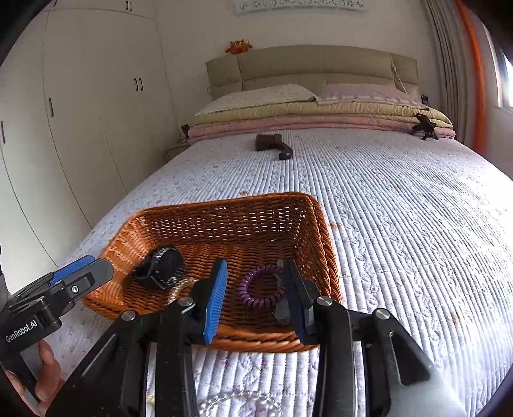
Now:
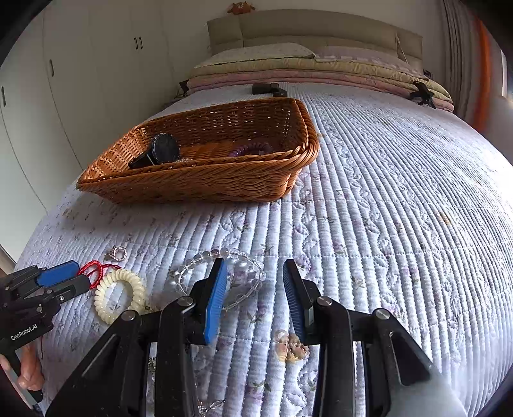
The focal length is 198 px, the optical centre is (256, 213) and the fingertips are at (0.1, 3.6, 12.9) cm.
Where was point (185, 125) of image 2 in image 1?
[188, 223]
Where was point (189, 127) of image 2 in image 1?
[193, 225]
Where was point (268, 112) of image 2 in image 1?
[280, 210]
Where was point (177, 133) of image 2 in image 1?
[180, 231]
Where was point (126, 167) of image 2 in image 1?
[130, 268]
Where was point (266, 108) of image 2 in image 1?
[277, 206]
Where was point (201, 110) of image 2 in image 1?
[204, 205]
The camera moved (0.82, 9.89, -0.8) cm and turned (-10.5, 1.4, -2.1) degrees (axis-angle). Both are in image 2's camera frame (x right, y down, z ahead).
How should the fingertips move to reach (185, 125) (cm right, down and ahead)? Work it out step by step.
Same point in image 1: (188, 223)
Lens distortion: too large to triangulate
Depth by eye ~ 28.4 cm
Right of the camera ~ -11.5 cm
Down from the camera ~ -14.2 cm
From the fingertips = (right, down, depth) - fingertips = (-11.5, -14.2, 28.4) - (0.1, 3.6, 12.9) = (-11.6, -17.8, 15.5) cm
Between the fingers? no
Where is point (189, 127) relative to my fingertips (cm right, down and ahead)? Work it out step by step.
Same point in image 1: (193, 225)
Lens distortion: too large to triangulate
Depth by eye ~ 28.5 cm
Right of the camera ~ -10.7 cm
Down from the camera ~ -13.8 cm
From the fingertips = (right, down, depth) - fingertips = (-10.7, -13.8, 28.5) - (0.1, 3.6, 12.9) = (-10.8, -17.4, 15.6) cm
Between the fingers? no
